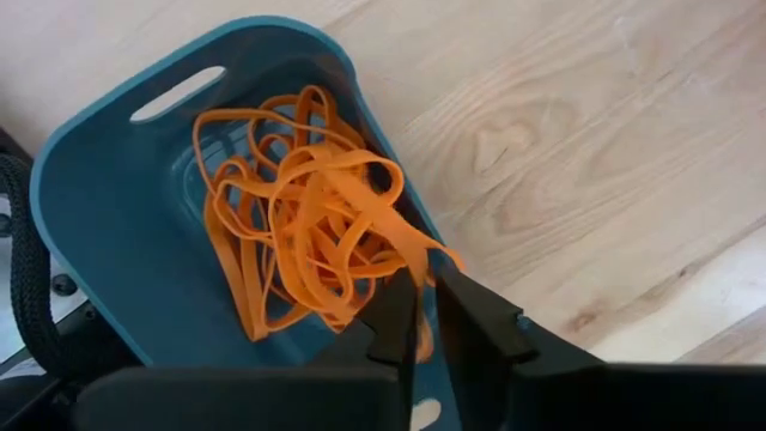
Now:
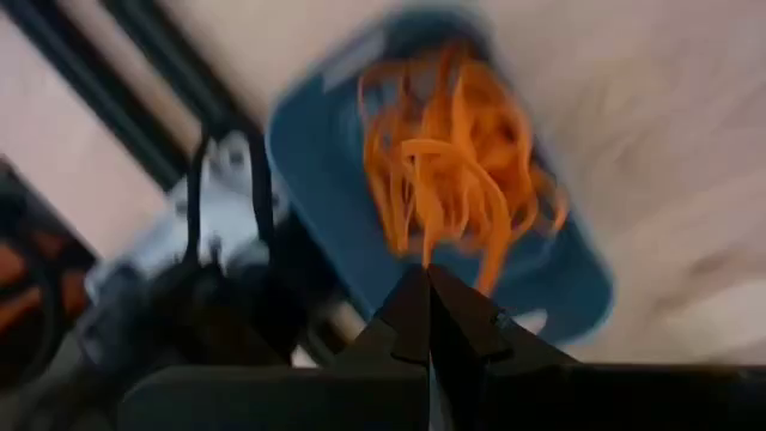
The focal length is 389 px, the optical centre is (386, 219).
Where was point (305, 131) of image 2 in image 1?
[109, 187]
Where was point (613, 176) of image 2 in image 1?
[491, 233]
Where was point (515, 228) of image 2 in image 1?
hidden
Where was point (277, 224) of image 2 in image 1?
[70, 318]
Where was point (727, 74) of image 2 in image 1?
[579, 133]
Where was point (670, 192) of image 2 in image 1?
[545, 247]
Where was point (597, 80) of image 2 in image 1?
[467, 134]
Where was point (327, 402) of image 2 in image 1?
on the gripper
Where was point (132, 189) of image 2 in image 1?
out of view
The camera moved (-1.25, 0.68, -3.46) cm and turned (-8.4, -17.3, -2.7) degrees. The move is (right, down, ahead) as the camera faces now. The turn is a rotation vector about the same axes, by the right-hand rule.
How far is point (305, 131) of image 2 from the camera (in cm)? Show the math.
Same point in image 1: (109, 187)
Lens distortion: small
Without the rotation = (109, 187) rotated by (8.4, 17.3, 2.7) degrees = (257, 128)
Shift in x = 257 - 305 = -48 px
Pixels from centre = 257 - 386 = -129 px
Depth = (focal length * move right - pixels from centre * move ahead) / shift = (389 * (-1.25) - (-129) * (-3.46)) / (-48) = (-486.25 - 446.34) / (-48) = -932.59 / (-48) = 19.4 cm
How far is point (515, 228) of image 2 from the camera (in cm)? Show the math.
Same point in image 1: hidden, so can't triangulate
Estimated depth: about 18.2 cm
